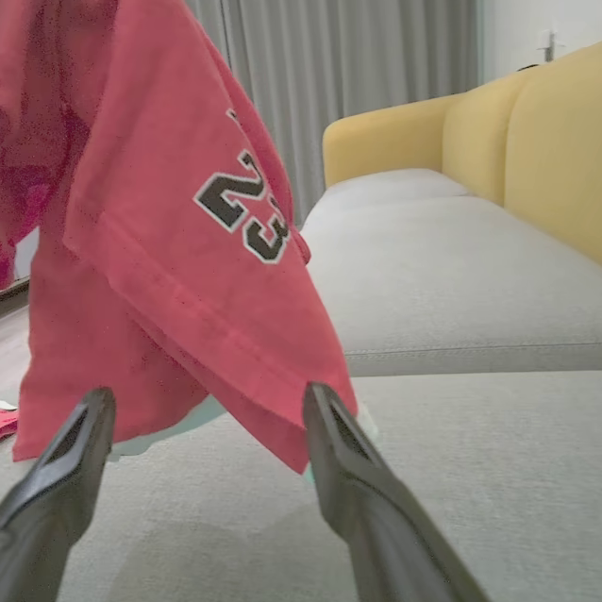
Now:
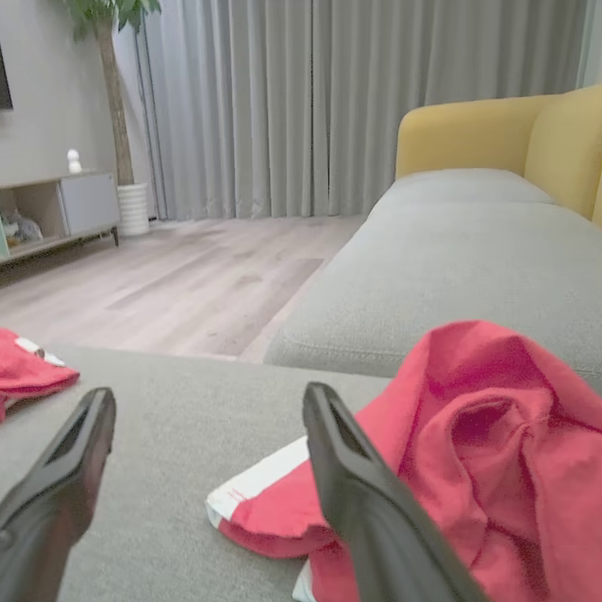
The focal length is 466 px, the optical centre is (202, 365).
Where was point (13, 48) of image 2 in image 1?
out of view
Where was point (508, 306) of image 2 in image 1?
[424, 296]
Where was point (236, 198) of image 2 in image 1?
hidden
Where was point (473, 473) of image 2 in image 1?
hidden
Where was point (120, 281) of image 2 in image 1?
hidden
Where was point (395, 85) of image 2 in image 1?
[314, 101]
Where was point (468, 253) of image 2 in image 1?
[389, 252]
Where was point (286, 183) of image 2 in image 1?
hidden
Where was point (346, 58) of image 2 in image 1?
[265, 80]
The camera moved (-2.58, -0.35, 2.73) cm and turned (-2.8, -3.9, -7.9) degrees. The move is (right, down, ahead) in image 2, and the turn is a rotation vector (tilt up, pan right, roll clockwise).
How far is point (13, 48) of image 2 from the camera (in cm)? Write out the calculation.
Same point in image 1: out of view, so can't triangulate
Depth ~ 264.1 cm
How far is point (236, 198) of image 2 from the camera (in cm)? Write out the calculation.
Same point in image 1: hidden, so can't triangulate
Depth ~ 379.6 cm
